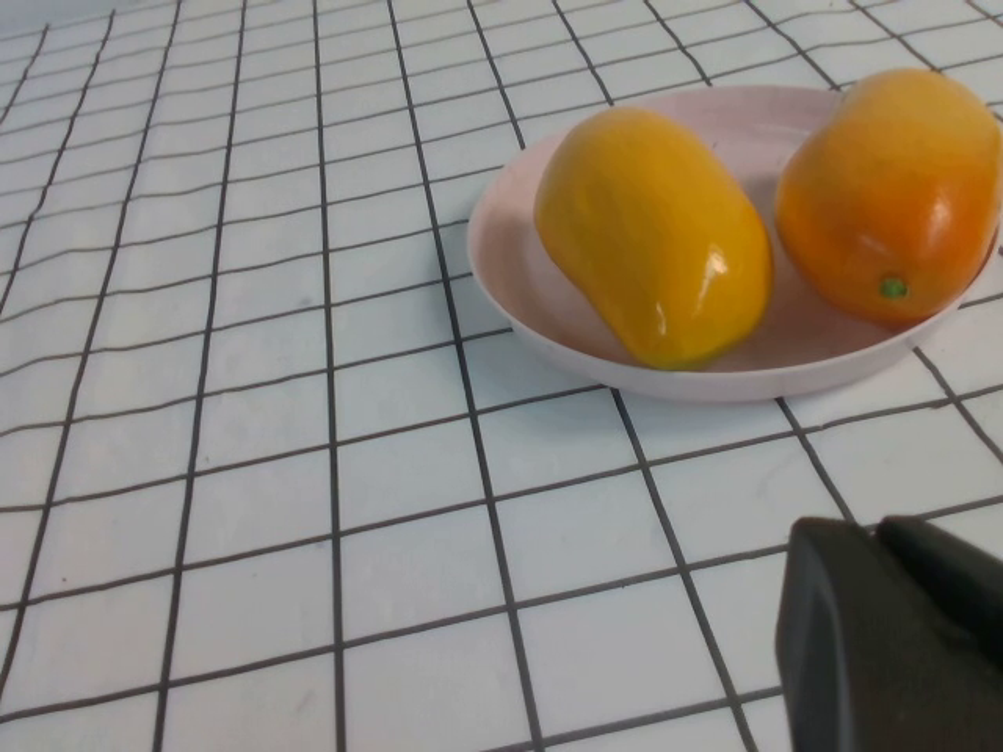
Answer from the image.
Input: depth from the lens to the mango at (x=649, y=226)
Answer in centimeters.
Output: 29
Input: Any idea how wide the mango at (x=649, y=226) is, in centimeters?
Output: 6
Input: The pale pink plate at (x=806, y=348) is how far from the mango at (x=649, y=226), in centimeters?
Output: 7
